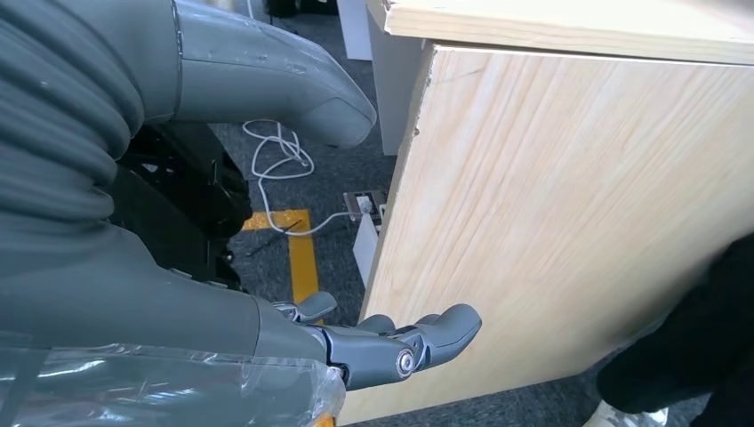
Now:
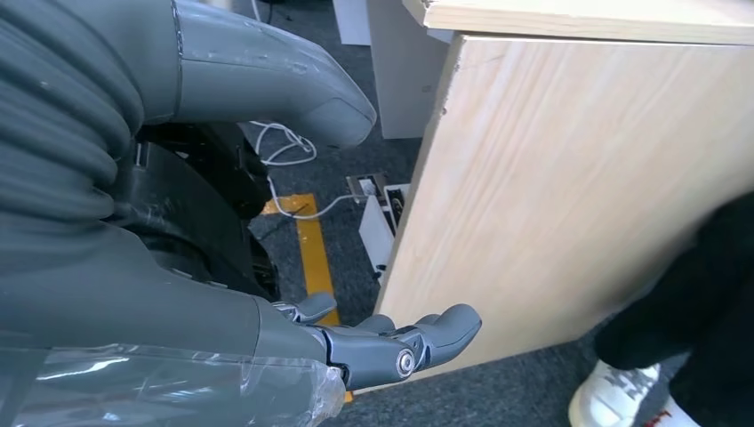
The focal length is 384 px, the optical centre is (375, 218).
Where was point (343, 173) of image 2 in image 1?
[341, 189]
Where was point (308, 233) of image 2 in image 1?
[299, 250]
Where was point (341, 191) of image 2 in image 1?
[338, 208]
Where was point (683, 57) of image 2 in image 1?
[694, 77]
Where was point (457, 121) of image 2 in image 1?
[433, 142]
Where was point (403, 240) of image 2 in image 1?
[379, 270]
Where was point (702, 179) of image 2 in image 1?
[716, 212]
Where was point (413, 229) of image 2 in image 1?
[389, 258]
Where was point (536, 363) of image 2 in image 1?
[534, 399]
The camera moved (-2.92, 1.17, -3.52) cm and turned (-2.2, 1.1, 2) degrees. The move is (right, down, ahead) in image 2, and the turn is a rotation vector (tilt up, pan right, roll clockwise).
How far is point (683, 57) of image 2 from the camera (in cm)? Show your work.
In image 1: (694, 77)
Lens distortion: small
Without the rotation = (694, 77) rotated by (2.2, -1.1, -2) degrees = (681, 51)
Disparity in y = 51 - 57 = -6 px, too small to triangulate
Estimated depth ≈ 29.4 cm
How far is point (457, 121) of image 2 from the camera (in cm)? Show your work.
In image 1: (433, 142)
Lens distortion: small
Without the rotation = (433, 142) rotated by (2.2, -1.1, -2) degrees = (423, 125)
Disparity in x = 423 - 457 = -34 px
Pixels from centre = 423 - 375 = 48 px
Depth = (focal length × move right - pixels from centre × move ahead) / disparity = (384 × (-2.92) - 48 × (-3.52)) / (-34) = (-1121.28 - (-168.96)) / (-34) = -952.32 / (-34) = 28.0 cm
